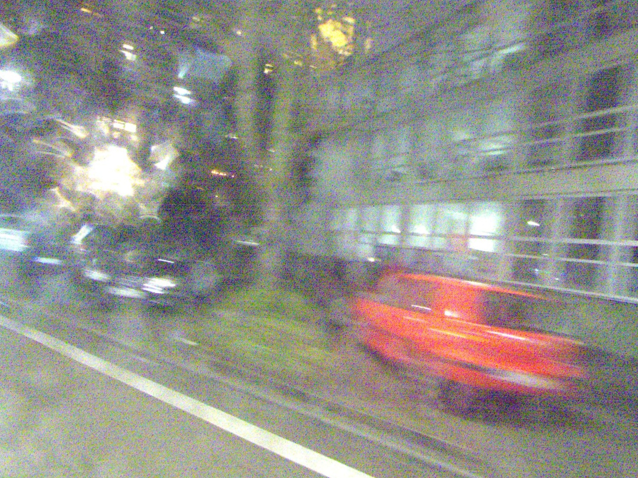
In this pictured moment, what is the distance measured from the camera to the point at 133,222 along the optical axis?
62.1 ft

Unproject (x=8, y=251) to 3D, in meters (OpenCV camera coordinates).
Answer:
(-8.41, 0.34, 12.23)

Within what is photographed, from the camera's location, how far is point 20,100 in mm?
16982

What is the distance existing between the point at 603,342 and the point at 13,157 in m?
20.3

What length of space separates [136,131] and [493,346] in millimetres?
50606

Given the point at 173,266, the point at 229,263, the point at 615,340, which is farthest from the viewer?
the point at 229,263

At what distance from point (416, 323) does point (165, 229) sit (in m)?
14.4

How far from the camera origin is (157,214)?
1859 centimetres

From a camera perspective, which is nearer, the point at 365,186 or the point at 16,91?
the point at 16,91

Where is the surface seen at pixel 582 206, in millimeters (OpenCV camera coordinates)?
(9365, -1125, 14746)

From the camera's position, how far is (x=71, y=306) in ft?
25.6

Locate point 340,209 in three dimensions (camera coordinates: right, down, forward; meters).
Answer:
(1.35, -1.71, 26.16)

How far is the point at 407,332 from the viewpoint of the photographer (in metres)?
5.38

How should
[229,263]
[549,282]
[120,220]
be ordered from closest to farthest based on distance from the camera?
[549,282] → [229,263] → [120,220]

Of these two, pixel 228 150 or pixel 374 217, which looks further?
pixel 374 217

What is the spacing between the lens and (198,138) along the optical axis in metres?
16.2

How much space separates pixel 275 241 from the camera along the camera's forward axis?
891 centimetres

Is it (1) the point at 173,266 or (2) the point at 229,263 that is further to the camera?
(2) the point at 229,263

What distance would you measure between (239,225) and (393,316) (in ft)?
33.0

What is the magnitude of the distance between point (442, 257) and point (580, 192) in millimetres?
4697

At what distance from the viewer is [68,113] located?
15.9 meters

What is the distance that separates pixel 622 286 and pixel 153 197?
20.6 metres

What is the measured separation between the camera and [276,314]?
7.72 m
